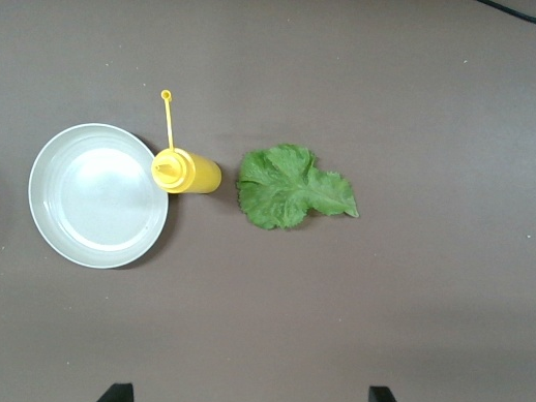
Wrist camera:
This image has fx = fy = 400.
Q1. The lettuce leaf width in m? Tell me briefly.
A1. About 0.142 m, judging by the image.

